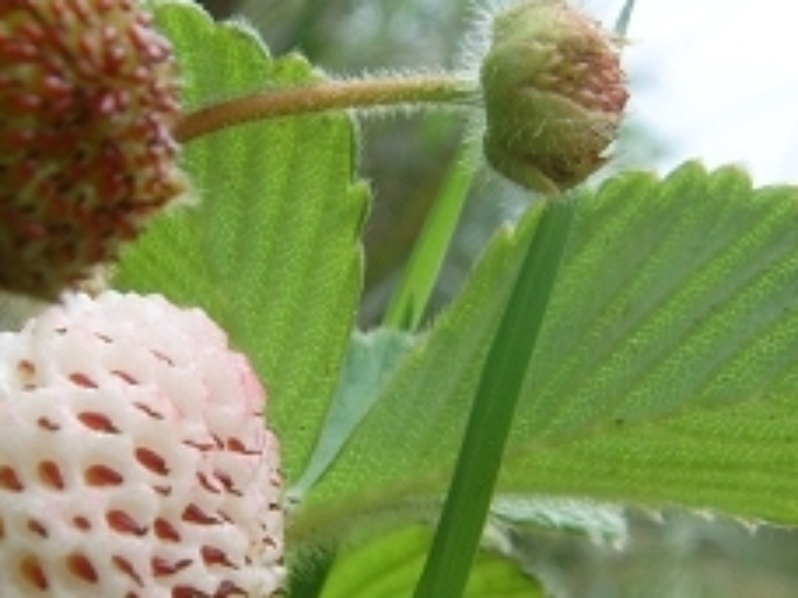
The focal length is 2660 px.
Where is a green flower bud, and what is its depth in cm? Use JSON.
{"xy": [551, 92], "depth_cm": 11.1}
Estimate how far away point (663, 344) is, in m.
0.128
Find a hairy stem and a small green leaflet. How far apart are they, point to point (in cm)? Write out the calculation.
Hairy stem: at (327, 99), depth ≈ 11.1 cm
Small green leaflet: at (652, 368), depth ≈ 12.8 cm
Difference in the image plane ≈ 1.9 cm
Depth difference = 12.8 - 11.1 = 1.7 cm
Straight-line distance = √(difference in the image plane² + depth difference²) = √(1.9² + 1.7²) = 2.5 cm
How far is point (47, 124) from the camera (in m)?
0.097
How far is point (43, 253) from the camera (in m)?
0.097
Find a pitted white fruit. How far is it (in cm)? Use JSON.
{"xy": [71, 547], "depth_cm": 10.5}
